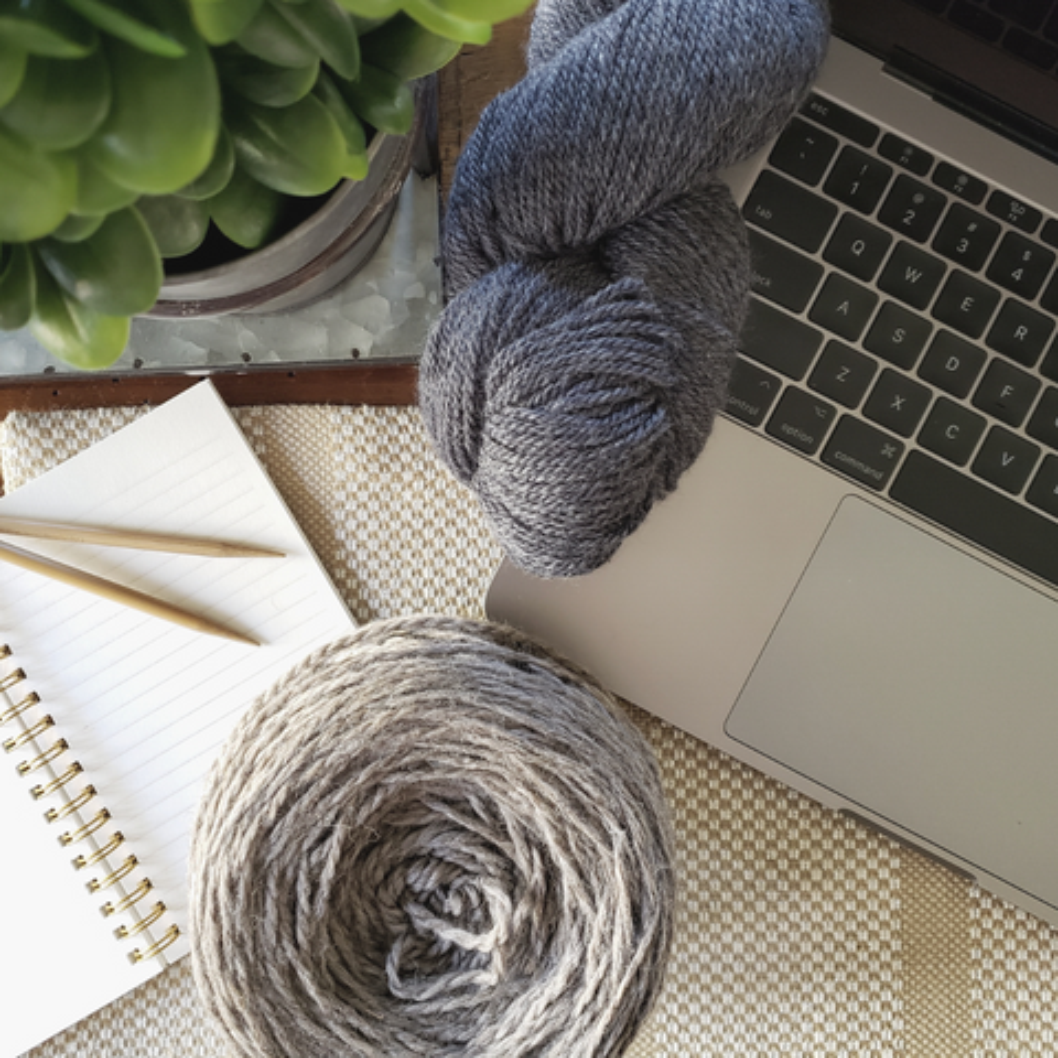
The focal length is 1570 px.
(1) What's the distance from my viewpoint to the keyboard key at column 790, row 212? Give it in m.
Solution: 0.481 m
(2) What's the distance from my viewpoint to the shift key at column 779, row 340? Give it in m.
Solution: 0.482 m
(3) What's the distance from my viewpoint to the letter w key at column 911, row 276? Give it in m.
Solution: 0.481 m
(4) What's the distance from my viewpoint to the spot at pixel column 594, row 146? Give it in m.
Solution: 0.435 m
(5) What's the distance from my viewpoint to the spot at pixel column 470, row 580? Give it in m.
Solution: 0.517 m
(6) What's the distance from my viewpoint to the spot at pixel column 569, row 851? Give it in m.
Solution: 0.455 m
